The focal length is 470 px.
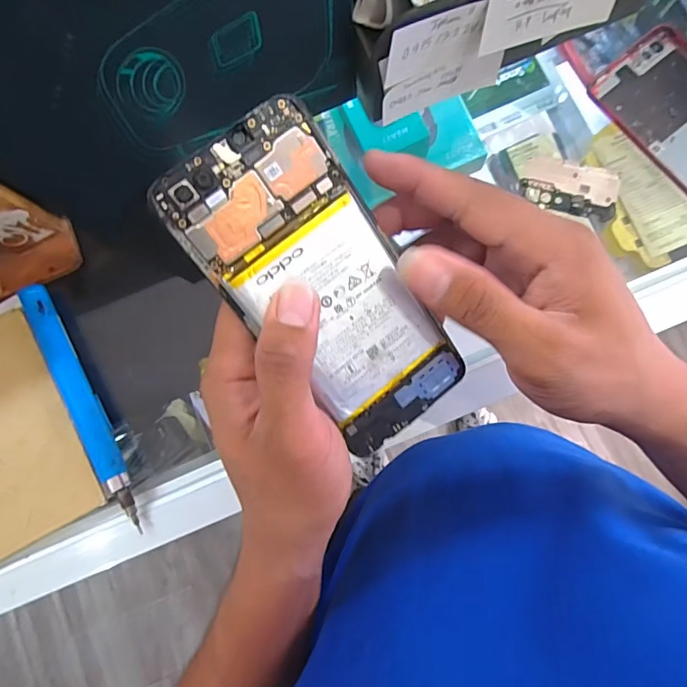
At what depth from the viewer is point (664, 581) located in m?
0.177

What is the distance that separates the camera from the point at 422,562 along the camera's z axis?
0.233 meters

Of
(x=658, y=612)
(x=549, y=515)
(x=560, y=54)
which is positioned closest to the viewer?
(x=658, y=612)

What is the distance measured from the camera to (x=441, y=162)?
554 millimetres

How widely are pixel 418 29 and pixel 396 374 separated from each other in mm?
201

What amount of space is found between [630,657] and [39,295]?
0.388m

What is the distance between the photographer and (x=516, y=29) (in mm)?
284

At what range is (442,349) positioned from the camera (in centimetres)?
22.6

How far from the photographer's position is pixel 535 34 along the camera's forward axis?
292 mm

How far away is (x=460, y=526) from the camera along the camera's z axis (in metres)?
0.253

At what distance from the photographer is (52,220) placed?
335 mm

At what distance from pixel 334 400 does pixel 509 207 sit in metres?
0.112

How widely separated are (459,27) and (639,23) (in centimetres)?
44.6

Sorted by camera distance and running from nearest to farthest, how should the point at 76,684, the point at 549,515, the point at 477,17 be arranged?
the point at 549,515 < the point at 477,17 < the point at 76,684

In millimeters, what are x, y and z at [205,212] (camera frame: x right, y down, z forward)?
(-54, -51, 181)

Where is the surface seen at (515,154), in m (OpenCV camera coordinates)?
(0.206, -0.227, 0.558)

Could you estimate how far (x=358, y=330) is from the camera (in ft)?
0.689

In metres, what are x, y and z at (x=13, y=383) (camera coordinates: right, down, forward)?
(-0.243, 0.030, 0.343)

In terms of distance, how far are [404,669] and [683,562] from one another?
0.118 metres

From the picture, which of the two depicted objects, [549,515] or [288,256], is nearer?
[288,256]

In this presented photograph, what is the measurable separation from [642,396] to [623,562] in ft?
0.227

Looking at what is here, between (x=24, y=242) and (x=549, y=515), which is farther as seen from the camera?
(x=24, y=242)

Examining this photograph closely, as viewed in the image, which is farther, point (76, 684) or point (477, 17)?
point (76, 684)
